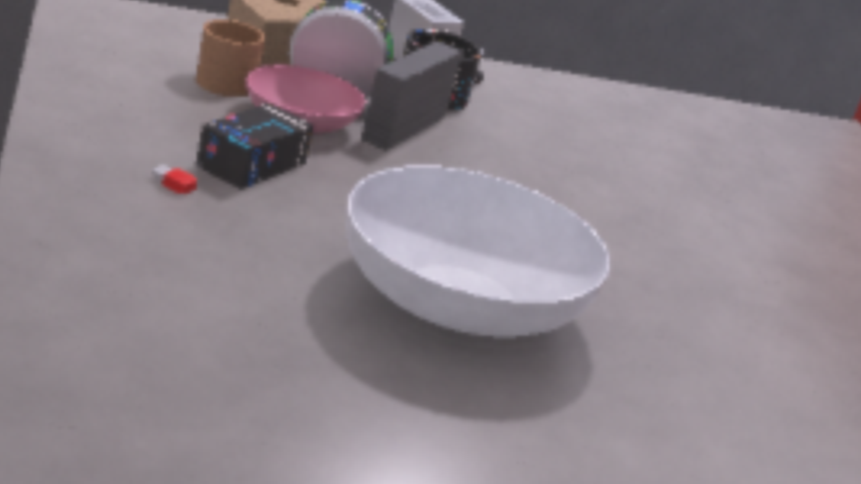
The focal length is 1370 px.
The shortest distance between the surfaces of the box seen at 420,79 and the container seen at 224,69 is 104mm.
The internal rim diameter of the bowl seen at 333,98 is 94mm.
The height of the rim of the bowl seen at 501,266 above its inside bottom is 53mm.
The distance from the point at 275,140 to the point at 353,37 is 175mm.
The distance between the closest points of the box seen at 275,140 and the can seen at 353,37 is 110mm.
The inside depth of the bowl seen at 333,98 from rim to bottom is 26mm.
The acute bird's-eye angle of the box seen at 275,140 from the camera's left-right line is 58°.
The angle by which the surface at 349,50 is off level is 90°.
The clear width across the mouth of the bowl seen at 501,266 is 175mm.
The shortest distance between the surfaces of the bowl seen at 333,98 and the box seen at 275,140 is 12mm.
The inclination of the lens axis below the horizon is 27°.
